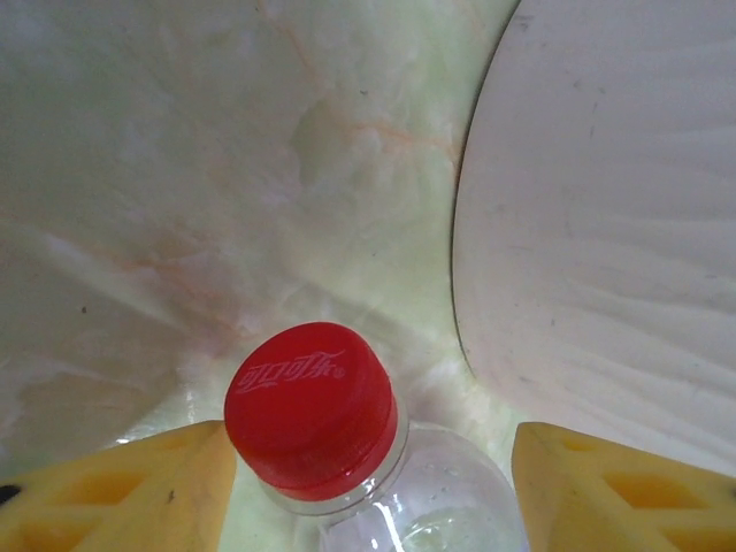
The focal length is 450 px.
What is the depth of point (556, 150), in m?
0.12
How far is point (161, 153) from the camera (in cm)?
8.6
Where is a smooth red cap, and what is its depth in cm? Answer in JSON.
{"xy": [311, 405], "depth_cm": 7.5}
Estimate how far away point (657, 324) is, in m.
0.11
